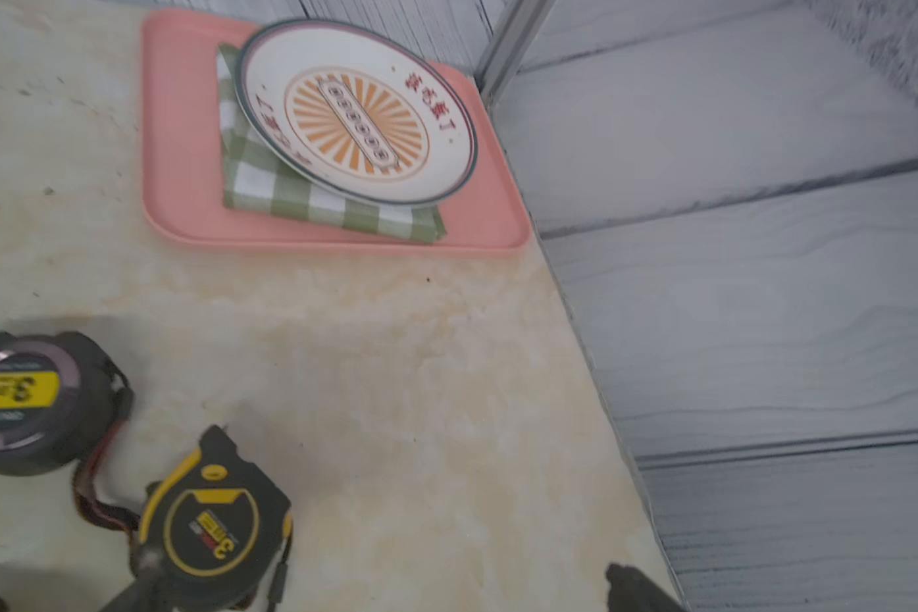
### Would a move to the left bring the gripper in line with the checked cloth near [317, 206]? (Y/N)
Y

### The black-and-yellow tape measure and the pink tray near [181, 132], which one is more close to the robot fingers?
the black-and-yellow tape measure

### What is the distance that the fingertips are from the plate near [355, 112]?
0.342 metres

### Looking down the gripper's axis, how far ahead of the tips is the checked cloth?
0.244 metres

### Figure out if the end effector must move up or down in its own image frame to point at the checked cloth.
up

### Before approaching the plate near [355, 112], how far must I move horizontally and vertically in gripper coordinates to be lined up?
left: 0.035 metres / up: 0.070 metres

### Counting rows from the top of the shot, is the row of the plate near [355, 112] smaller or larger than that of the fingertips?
smaller

